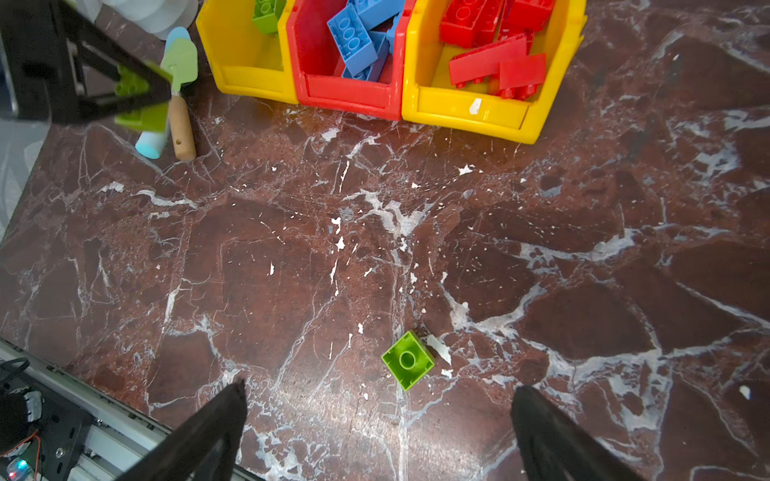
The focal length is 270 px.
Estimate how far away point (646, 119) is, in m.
0.232
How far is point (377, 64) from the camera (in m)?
0.288
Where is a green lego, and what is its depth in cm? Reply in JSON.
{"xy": [260, 19], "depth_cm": 32.0}
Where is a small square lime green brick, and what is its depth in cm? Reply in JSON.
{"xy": [407, 358], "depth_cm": 22.7}
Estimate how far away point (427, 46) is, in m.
0.240
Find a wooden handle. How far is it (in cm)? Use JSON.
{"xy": [183, 142], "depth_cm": 34.5}
